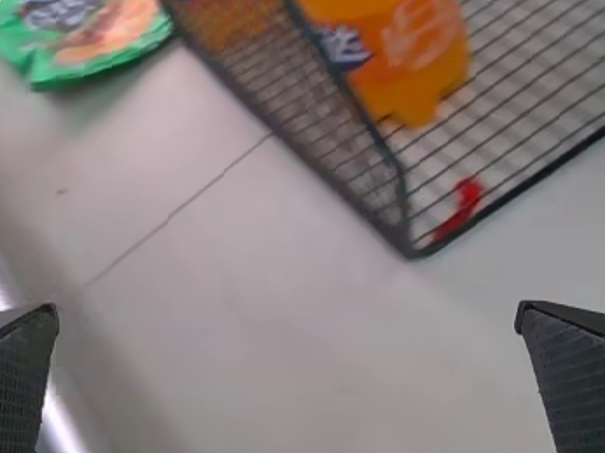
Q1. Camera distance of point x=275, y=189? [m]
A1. 0.327 m

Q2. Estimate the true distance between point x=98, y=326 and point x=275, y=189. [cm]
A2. 10.6 cm

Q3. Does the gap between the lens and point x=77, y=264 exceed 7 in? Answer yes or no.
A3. Yes

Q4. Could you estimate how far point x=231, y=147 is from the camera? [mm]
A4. 360 mm

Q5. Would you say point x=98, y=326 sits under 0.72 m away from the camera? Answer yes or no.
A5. Yes

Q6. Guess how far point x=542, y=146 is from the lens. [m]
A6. 0.287 m

